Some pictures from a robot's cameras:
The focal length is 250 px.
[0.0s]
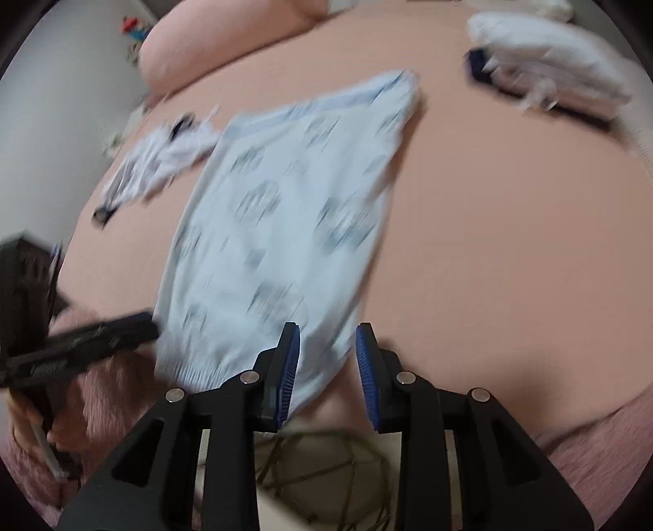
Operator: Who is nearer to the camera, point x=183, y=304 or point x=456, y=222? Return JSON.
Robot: {"value": "point x=456, y=222"}
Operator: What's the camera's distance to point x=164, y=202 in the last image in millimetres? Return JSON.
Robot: {"value_mm": 284}
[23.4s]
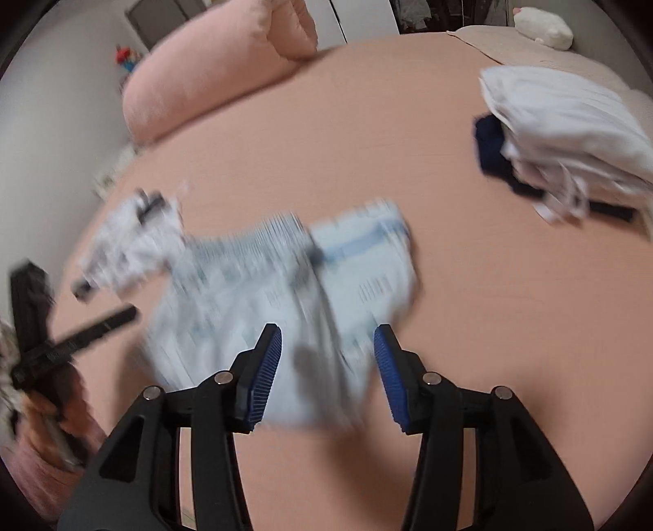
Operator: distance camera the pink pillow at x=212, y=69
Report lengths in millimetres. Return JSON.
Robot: {"value_mm": 528}
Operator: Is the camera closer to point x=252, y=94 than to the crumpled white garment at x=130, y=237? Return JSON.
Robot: {"value": false}
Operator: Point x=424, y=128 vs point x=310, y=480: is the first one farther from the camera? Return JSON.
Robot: {"value": true}
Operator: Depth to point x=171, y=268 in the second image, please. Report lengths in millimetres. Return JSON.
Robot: {"value_mm": 283}
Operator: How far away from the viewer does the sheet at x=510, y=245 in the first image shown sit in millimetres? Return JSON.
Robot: {"value_mm": 125}
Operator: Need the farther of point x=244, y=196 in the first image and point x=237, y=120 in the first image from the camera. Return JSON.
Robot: {"value": "point x=237, y=120 in the first image"}
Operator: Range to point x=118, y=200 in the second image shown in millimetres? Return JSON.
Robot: {"value_mm": 639}
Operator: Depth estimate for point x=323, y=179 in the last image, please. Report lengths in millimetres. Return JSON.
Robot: {"value_mm": 267}
